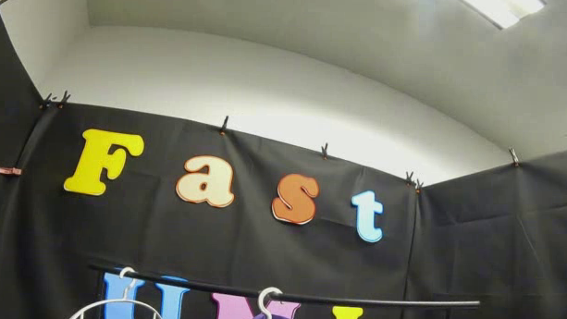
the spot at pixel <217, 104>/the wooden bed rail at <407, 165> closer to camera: no wooden bed rail in this image
pixel of the black rail: <326, 300>
